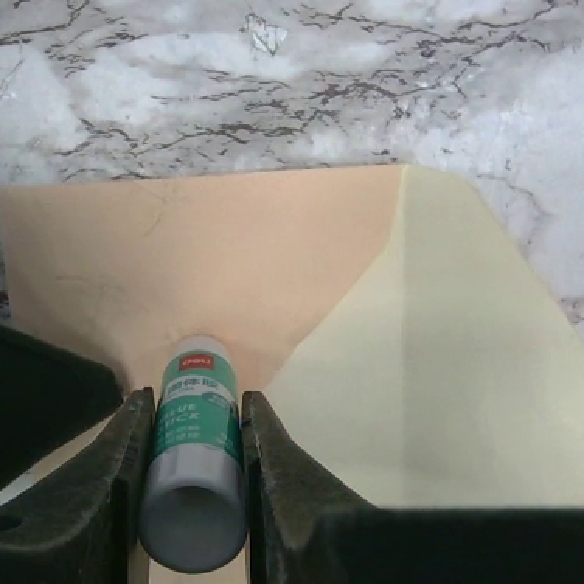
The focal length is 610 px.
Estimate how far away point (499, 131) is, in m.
0.162
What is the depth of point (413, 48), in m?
0.158
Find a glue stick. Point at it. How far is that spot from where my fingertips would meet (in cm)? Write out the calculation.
Where the fingertips would meet: at (206, 407), depth: about 14.9 cm
Glue stick: at (191, 516), depth: about 10.4 cm
Ahead = object depth - fingertip depth = 10.4 - 14.9 = -4.5 cm
Right of the fingertips: about -0.1 cm
Down from the fingertips: about 1.3 cm
Distance = sqrt(ahead^2 + right^2 + down^2) = sqrt((-4.5)^2 + (-0.1)^2 + 1.3^2) = 4.7 cm
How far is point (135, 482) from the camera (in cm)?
10.4
